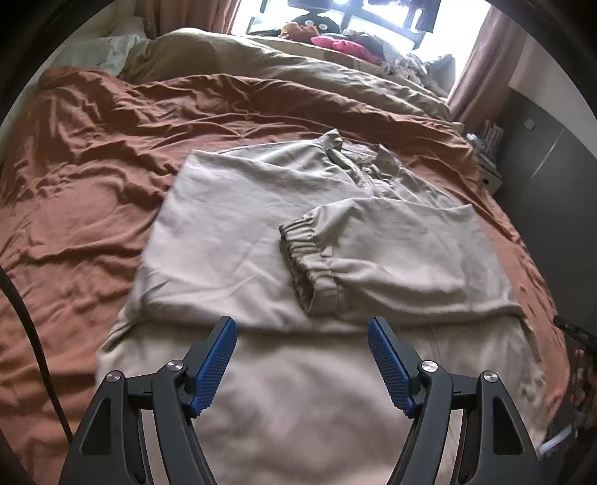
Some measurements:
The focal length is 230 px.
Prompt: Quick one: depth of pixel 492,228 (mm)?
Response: 463 millimetres

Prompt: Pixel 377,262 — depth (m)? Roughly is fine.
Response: 0.27 metres

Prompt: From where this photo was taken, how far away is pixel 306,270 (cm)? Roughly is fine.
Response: 22 centimetres

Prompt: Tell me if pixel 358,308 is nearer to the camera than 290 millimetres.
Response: yes

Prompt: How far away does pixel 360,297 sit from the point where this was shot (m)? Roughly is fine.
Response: 0.22 metres

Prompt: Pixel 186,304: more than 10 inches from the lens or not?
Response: no

